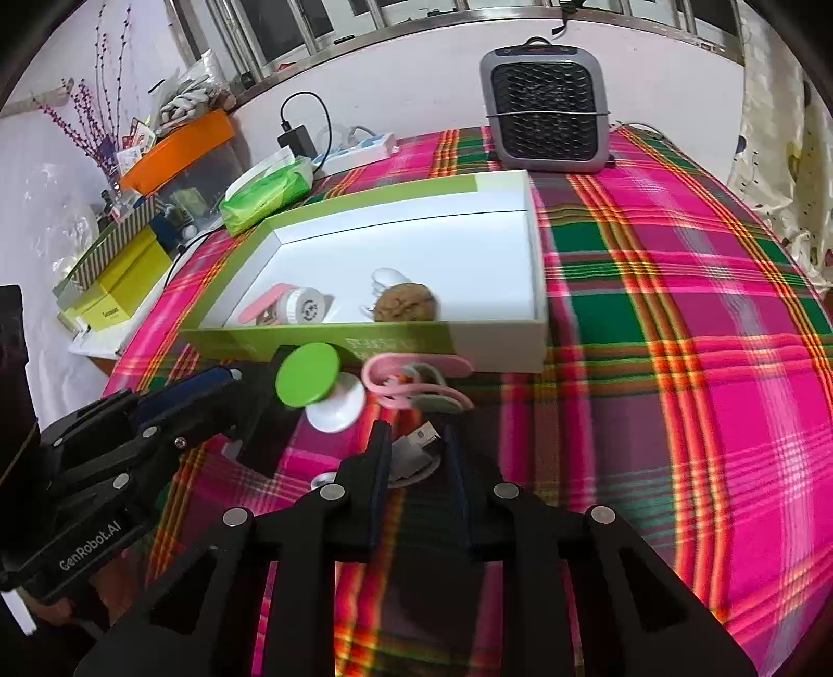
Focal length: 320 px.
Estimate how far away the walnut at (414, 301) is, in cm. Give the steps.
Actual size ≈ 2.9 cm
Opposite edges: (376, 302), (435, 301)
Size in pixels = sqrt((435 - 376)^2 + (302 - 301)^2) = 59 px
Distance = focal length * actual size / size in pixels = 320 * 2.9 / 59 = 15.7 cm
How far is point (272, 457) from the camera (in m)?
0.14
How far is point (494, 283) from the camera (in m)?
0.18
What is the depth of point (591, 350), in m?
0.14
